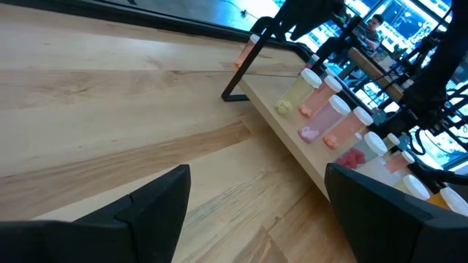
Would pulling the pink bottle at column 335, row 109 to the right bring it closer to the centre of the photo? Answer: No.
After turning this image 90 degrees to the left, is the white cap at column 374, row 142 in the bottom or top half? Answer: Top.
